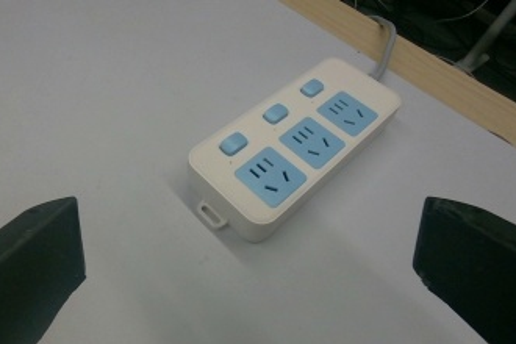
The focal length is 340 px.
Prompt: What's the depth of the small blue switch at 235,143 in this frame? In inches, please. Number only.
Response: 8.6

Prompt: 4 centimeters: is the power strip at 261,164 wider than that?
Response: Yep.

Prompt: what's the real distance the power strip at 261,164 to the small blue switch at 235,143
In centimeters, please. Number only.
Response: 2.3

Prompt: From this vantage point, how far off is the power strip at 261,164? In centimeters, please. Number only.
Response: 21.3

